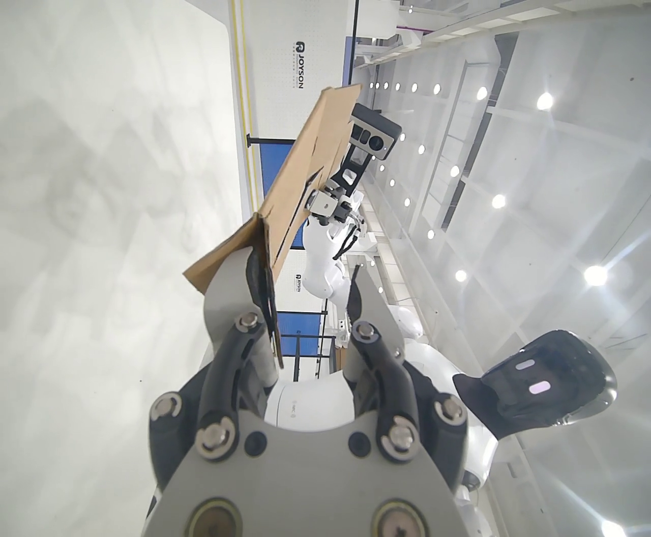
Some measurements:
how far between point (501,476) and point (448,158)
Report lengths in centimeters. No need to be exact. Roughly 586 centimeters in a straight line.
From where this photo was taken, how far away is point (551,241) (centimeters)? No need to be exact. I'd say 323 centimeters.
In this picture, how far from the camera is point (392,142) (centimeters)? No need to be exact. It's roughly 27 centimeters from the lens.
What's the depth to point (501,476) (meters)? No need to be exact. Roughly 3.64 meters.
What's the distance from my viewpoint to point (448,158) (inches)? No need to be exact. 195 inches.
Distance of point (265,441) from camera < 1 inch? nope
